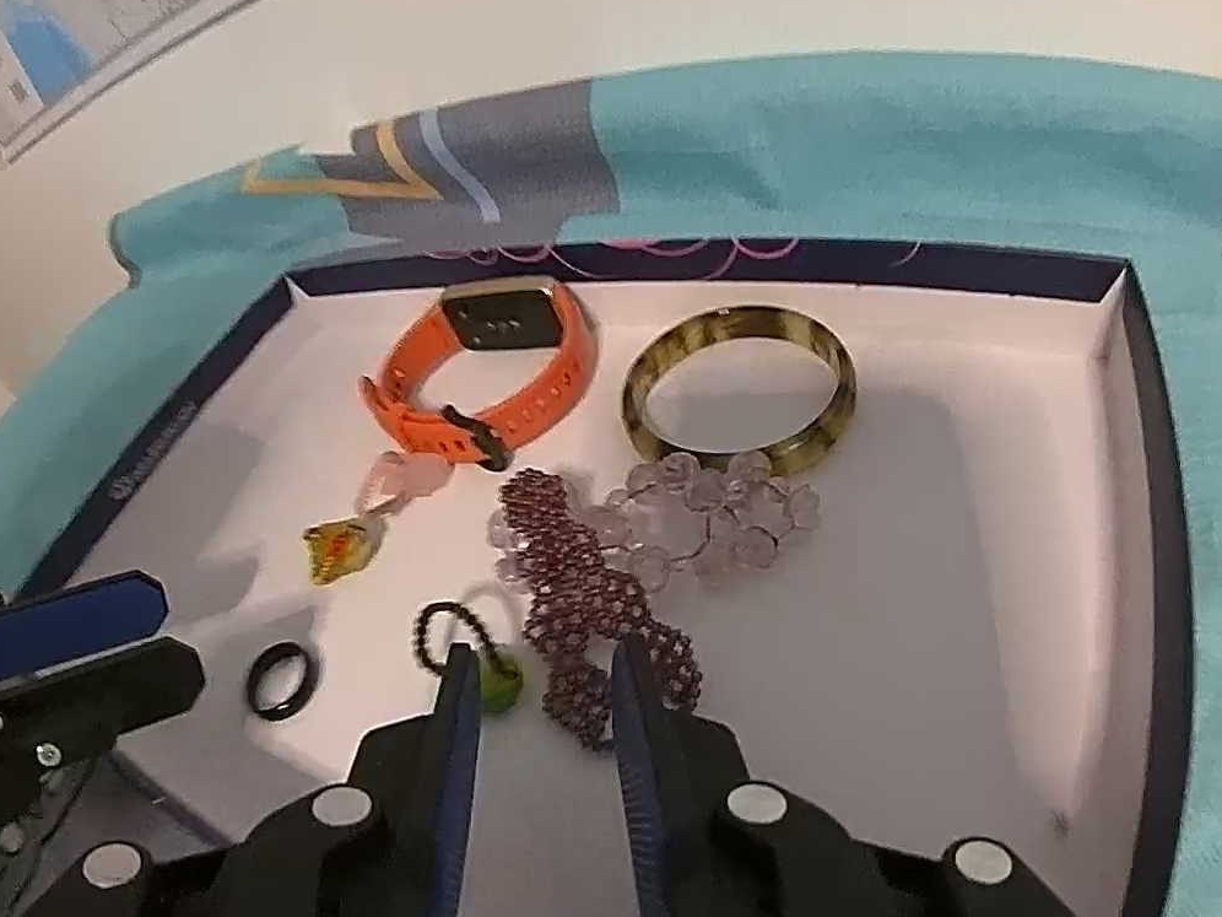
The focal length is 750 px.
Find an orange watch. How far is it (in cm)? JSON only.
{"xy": [503, 314], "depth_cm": 23.2}
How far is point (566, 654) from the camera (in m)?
0.158
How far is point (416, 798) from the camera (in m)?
0.083
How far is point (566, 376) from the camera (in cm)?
20.6
